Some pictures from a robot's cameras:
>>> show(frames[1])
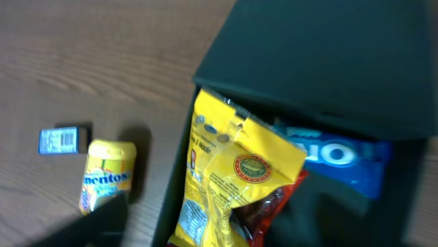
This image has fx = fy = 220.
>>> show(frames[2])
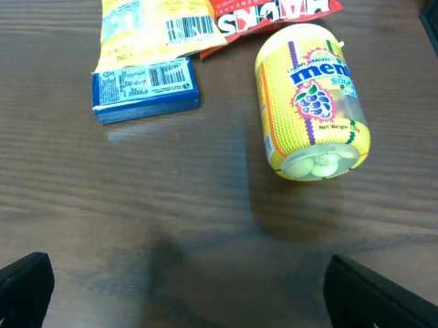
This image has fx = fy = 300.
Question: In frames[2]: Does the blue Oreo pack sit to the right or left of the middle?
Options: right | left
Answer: left

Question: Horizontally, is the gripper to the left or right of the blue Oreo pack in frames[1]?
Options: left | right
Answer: left

